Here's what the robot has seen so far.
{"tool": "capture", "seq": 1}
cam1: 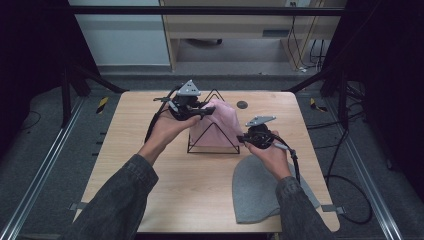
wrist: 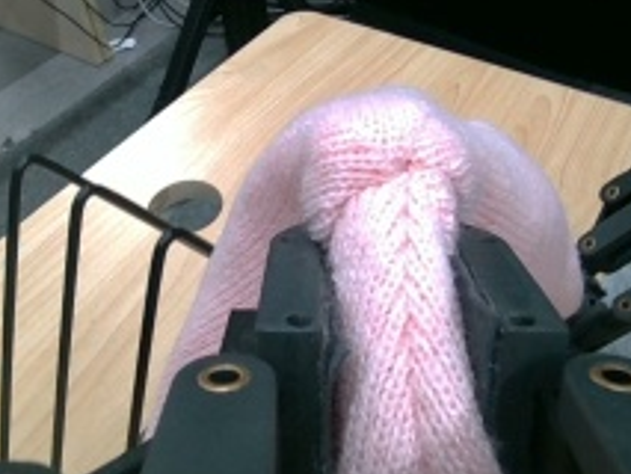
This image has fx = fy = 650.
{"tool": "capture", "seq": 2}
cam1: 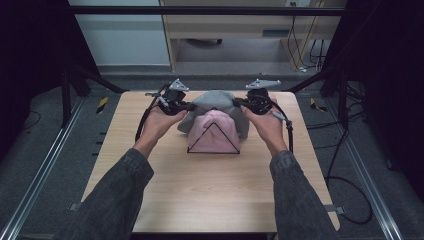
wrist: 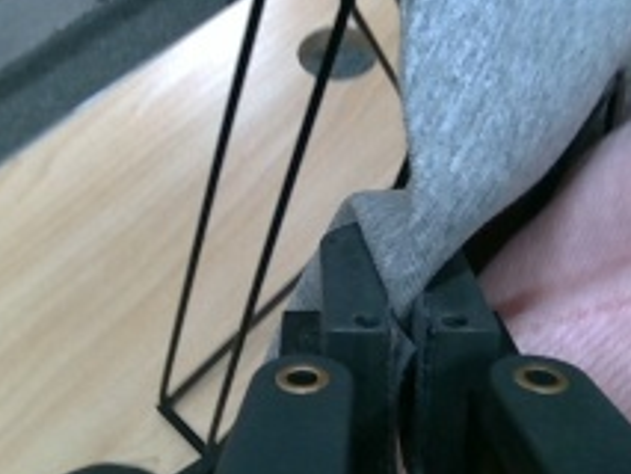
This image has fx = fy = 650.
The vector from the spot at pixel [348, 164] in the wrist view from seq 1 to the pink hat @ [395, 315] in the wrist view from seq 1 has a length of 2.8 cm.
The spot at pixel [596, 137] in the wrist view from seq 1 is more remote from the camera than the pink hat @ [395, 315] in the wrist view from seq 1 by 36.3 cm.
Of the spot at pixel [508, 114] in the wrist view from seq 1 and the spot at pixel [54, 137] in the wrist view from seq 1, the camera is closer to the spot at pixel [508, 114] in the wrist view from seq 1.
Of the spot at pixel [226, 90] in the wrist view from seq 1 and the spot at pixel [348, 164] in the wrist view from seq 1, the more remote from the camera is the spot at pixel [226, 90] in the wrist view from seq 1.
